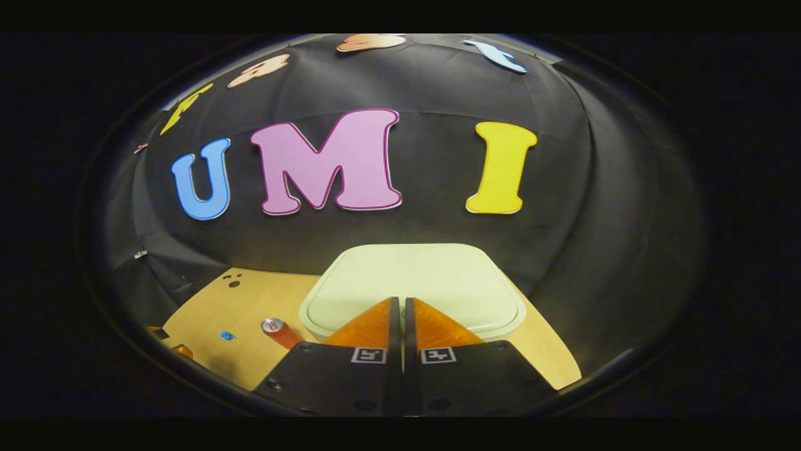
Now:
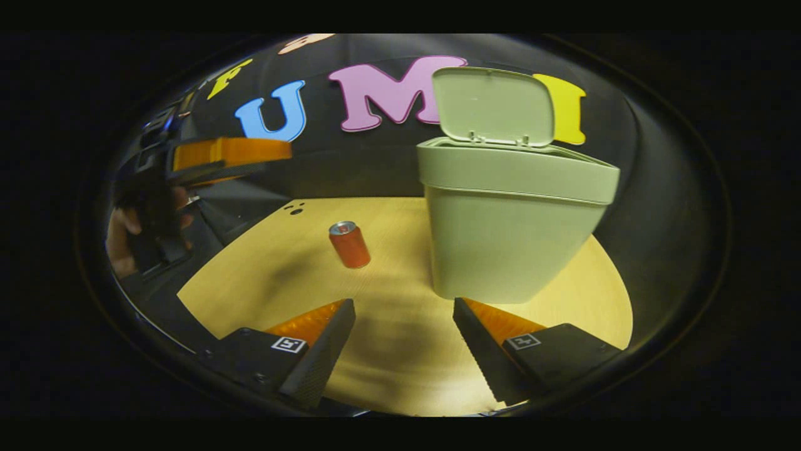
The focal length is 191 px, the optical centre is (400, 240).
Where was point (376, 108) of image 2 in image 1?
[294, 189]
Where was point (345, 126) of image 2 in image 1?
[265, 208]
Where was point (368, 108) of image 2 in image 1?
[286, 187]
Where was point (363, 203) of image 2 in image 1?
[296, 281]
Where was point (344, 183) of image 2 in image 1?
[273, 262]
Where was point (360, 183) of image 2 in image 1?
[287, 264]
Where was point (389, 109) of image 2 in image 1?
[307, 191]
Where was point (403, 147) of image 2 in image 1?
[323, 233]
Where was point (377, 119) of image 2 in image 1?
[295, 202]
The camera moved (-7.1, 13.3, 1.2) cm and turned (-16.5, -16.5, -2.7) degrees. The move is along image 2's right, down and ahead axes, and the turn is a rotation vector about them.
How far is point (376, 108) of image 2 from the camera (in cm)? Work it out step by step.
Match in image 1: (294, 189)
Lens distortion: too large to triangulate
Depth by eye ~ 37.8 cm
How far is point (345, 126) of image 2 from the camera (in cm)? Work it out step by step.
Match in image 1: (265, 208)
Lens distortion: too large to triangulate
Depth by eye ~ 43.8 cm
